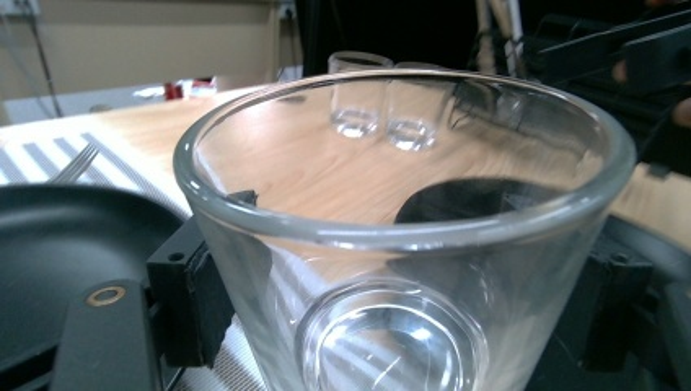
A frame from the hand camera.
Q1. From where this photo was taken, how far away is the tumbler located at (408, 245)?
A1. 0.047 m

Q2. How do the spot at (356, 103) and the spot at (85, 77) compare, which is closer to the camera?
A2. the spot at (356, 103)

Q3. Give me the range from the camera to the spot at (124, 59).
A3. 1.400 m

